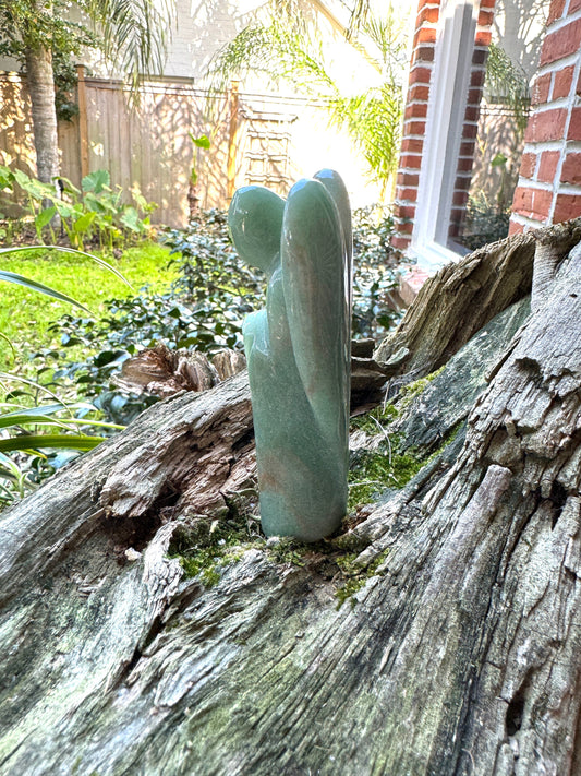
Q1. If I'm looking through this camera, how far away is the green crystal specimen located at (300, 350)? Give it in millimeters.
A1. Depth: 242 millimeters.

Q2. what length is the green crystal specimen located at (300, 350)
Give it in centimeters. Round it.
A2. I'd put the green crystal specimen located at (300, 350) at 11 centimeters.

